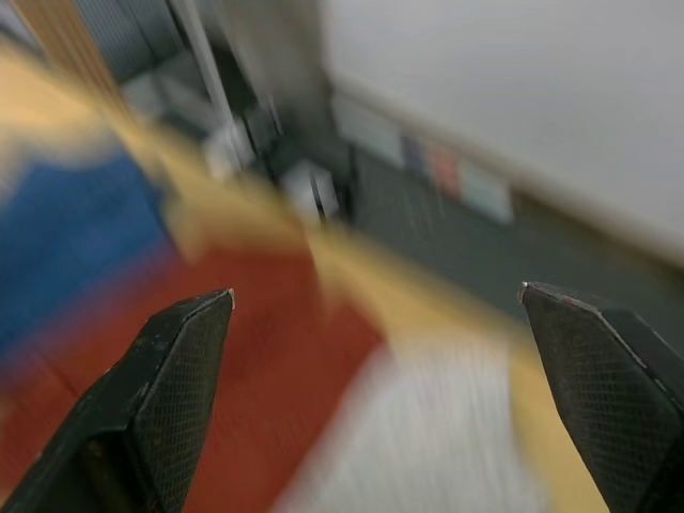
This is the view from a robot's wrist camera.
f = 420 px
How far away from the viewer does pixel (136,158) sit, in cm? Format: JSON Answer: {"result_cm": 28.3}
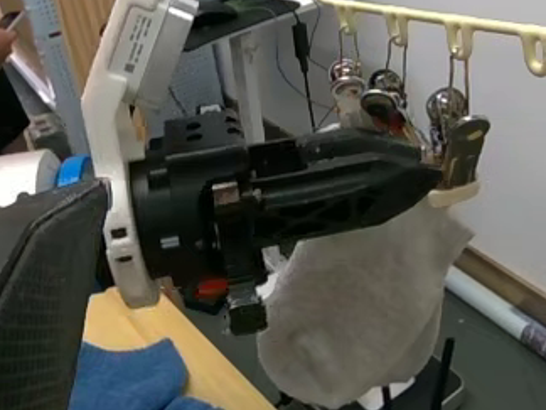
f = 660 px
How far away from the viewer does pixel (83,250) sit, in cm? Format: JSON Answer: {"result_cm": 9.6}
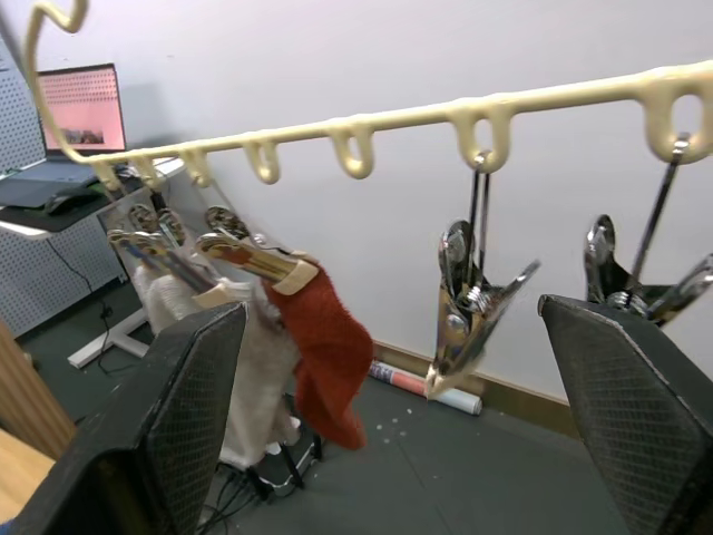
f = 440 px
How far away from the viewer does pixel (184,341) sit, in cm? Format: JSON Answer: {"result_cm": 7.5}
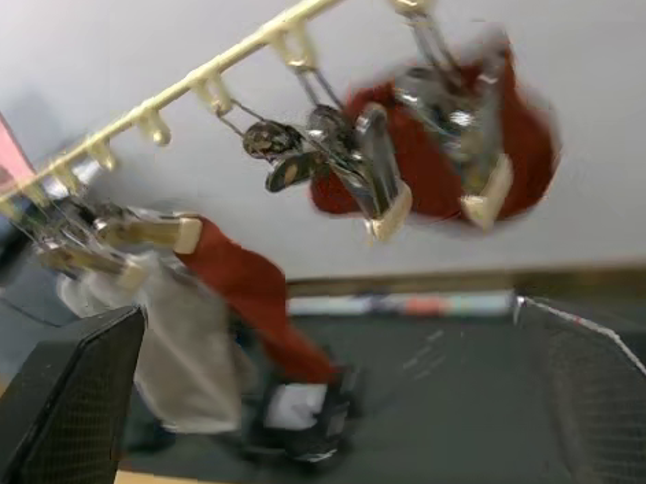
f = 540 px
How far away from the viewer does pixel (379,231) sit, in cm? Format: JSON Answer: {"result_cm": 18.8}
